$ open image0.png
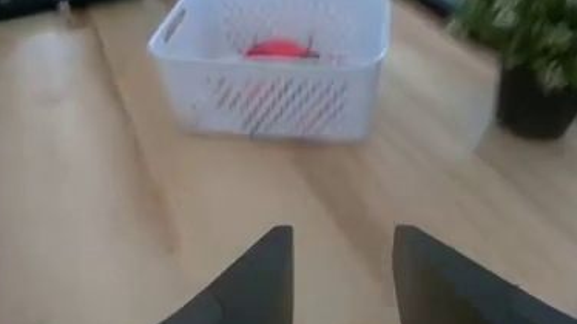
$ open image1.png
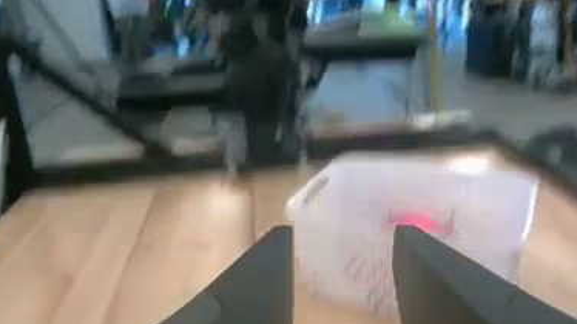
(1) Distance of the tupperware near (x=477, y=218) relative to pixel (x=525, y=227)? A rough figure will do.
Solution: It's about 11 cm.
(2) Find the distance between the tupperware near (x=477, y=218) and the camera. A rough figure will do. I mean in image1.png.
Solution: 48 cm.
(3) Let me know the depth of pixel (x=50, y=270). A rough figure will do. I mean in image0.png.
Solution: Depth: 35 cm.
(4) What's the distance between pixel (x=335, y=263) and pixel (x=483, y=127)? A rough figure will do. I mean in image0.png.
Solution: The distance is about 20 cm.
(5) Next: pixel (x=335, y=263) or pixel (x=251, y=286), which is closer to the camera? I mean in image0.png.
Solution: Pixel (x=251, y=286) is nearer.
